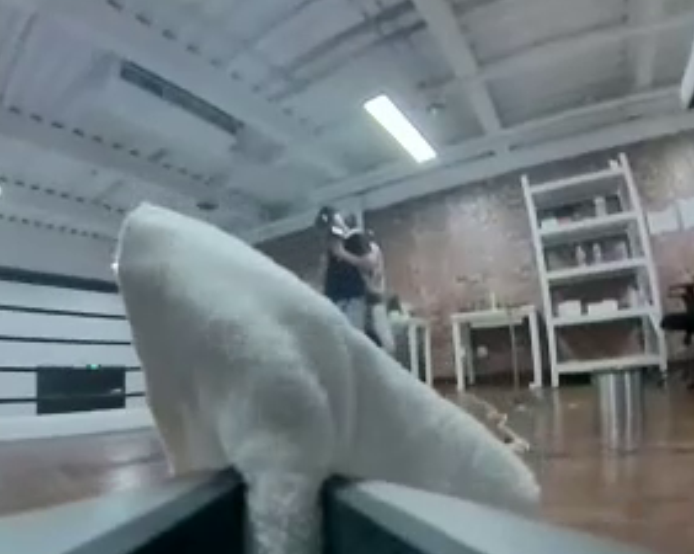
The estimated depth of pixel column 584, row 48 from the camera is 2.69m.
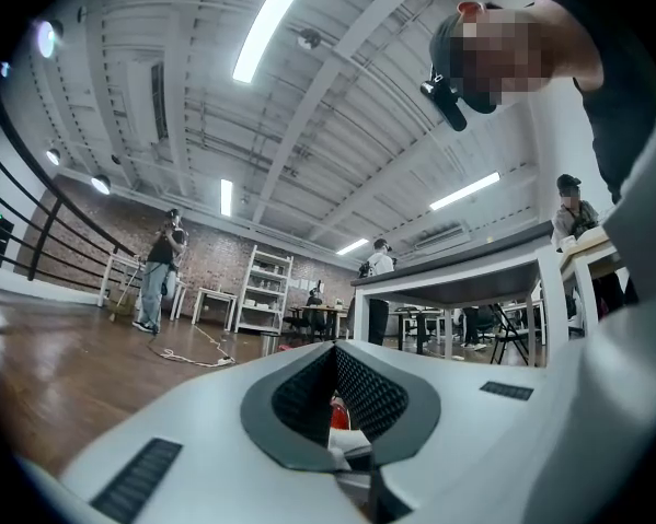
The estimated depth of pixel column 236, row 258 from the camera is 4.04m.
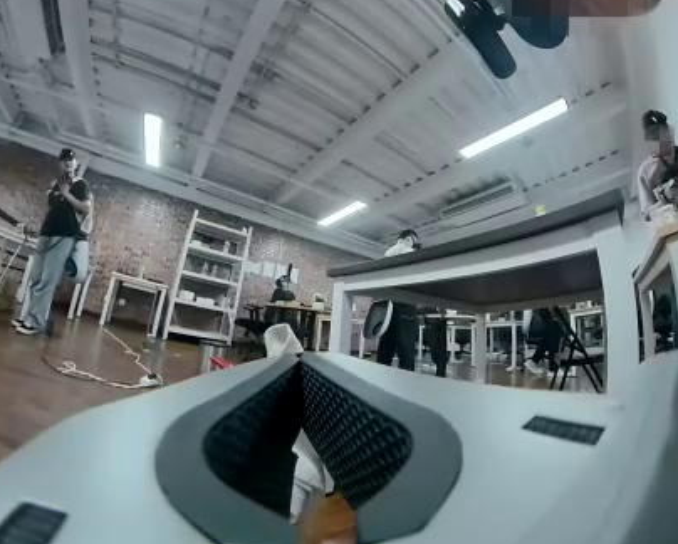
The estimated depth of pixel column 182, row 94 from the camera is 2.30m.
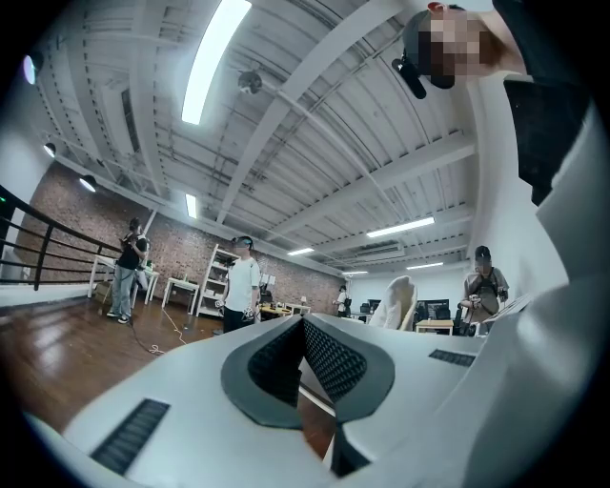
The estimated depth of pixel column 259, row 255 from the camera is 5.05m.
